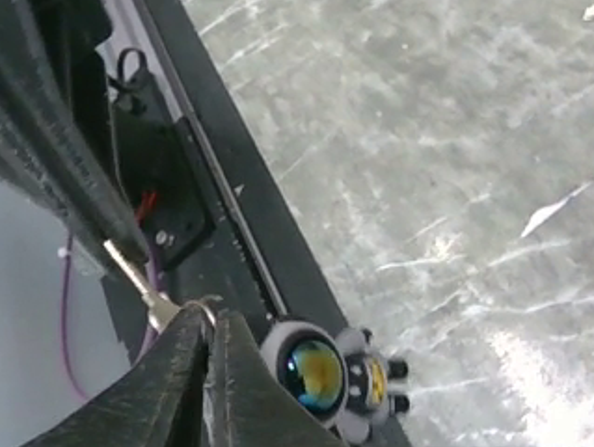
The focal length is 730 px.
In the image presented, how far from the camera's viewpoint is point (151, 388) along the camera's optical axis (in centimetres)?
9.8

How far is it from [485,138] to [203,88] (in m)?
0.260

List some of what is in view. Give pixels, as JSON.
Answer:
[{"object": "small teal charm", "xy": [332, 373]}]

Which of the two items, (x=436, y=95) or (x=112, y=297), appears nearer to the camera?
(x=436, y=95)

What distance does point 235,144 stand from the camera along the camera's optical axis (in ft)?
1.731

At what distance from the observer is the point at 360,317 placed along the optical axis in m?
0.406

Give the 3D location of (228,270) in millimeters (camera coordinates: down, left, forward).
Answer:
(32, 46, 485)

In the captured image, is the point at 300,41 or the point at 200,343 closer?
the point at 200,343

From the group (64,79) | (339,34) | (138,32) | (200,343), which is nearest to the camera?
(200,343)

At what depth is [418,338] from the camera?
1.242 feet

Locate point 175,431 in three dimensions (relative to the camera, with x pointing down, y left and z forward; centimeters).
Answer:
(2.5, 1.5, 8.6)

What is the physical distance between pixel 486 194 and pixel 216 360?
0.957 feet

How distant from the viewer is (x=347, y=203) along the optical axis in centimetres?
43.9

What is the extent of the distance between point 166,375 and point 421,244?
305mm

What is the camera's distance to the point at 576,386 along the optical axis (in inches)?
12.68

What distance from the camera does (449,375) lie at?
0.361 m

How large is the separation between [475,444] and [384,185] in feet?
0.502

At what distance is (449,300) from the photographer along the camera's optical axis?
37.5 centimetres
